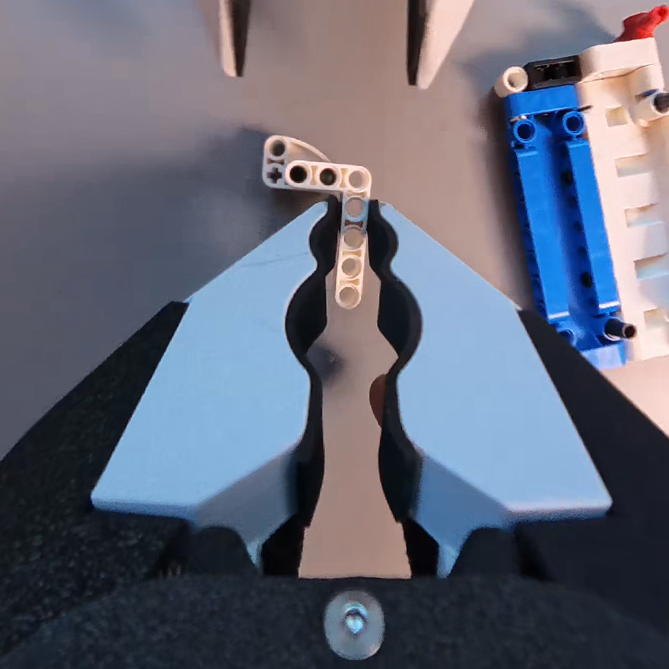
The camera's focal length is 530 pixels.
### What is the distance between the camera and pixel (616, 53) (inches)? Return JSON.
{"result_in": 5.5}

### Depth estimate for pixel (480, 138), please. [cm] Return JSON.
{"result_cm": 15.9}

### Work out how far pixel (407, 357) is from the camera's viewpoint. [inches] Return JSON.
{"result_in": 3.7}

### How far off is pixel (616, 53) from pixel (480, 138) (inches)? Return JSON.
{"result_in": 1.8}

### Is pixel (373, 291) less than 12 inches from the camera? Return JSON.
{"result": true}

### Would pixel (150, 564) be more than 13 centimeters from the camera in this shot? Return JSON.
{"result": false}

